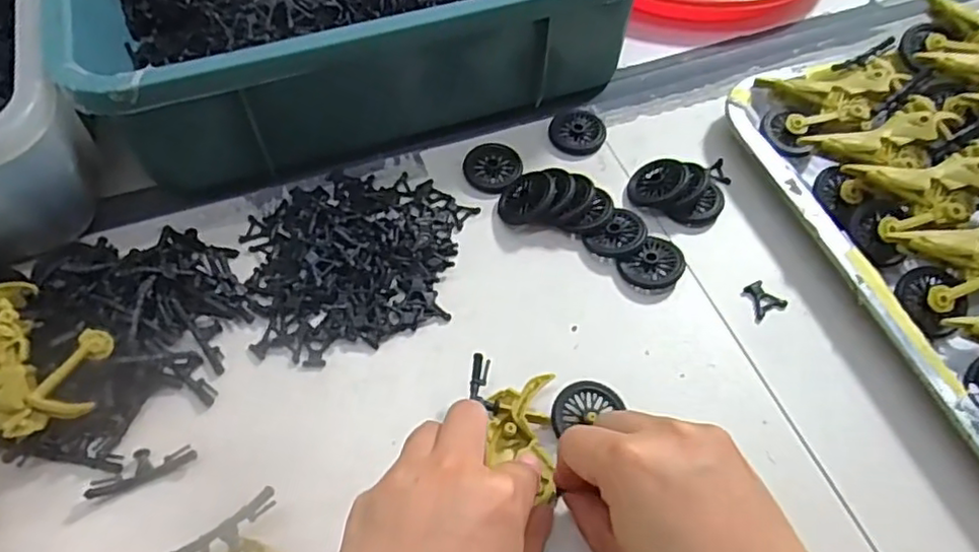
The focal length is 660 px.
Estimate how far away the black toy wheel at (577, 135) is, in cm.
44.7
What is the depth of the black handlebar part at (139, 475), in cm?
31.5
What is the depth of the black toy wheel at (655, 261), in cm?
38.2
